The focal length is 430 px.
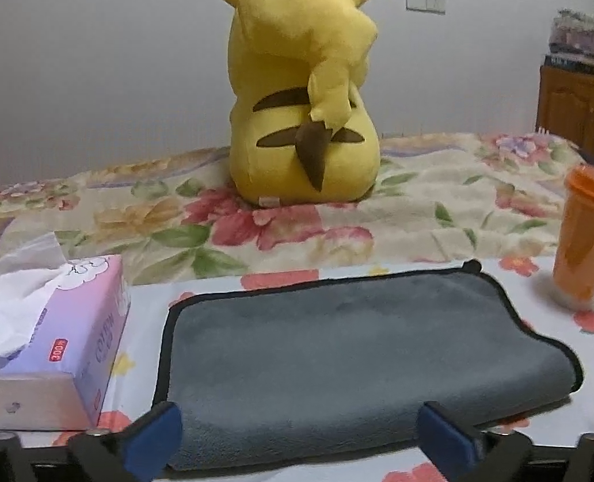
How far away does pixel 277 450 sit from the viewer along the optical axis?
21.7cm

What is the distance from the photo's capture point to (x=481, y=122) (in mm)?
1678

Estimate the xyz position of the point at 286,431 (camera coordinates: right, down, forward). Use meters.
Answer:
(-0.006, 0.105, 0.221)

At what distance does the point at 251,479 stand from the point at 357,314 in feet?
0.550

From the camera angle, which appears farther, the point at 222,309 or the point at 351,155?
the point at 351,155

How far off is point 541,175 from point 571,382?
0.686 meters

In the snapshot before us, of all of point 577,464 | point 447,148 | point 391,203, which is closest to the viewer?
point 577,464

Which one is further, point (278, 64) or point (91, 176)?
point (91, 176)

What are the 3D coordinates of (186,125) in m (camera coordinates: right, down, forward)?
(-0.404, -0.435, 1.512)

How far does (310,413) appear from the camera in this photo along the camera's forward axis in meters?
0.232

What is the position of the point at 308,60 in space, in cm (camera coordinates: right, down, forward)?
(1.4, -24.3, 53.7)

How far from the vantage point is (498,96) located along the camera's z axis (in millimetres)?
1631

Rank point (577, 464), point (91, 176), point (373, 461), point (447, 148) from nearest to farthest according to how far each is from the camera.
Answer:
point (577, 464)
point (373, 461)
point (91, 176)
point (447, 148)

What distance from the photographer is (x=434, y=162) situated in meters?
0.797

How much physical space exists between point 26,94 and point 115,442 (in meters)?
1.694

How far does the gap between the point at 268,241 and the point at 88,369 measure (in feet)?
0.996

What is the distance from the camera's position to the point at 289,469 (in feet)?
0.719

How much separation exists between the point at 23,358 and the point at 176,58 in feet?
4.611

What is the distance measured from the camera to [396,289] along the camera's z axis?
376mm

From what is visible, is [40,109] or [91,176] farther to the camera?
[40,109]

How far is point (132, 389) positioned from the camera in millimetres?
280

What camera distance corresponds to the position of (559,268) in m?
0.369

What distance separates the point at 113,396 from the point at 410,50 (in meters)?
1.611
